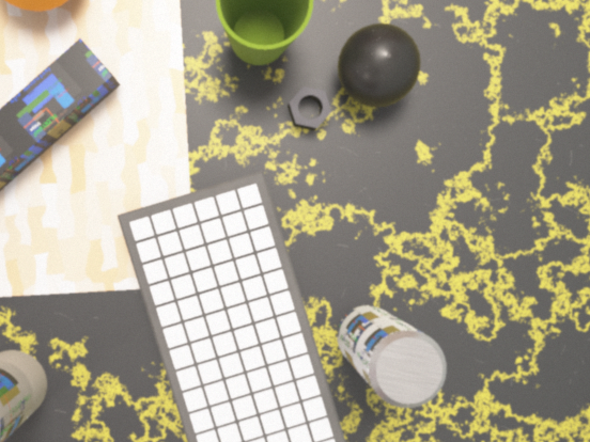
camera distance: the spot at pixel [386, 374] less than the ball at [378, 64]?
a) Yes
b) No
a
what is distance of the cup at [263, 14] to the camera
a) 19 cm
b) 56 cm
c) 11 cm
d) 33 cm
b
How far does the spot at pixel [50, 87] lie from the point of view of this shot?
a) 89 cm
b) 51 cm
b
Could you check if the spot at pixel [35, 422] is closer to the camera than 84 cm?
a) Yes
b) No
a
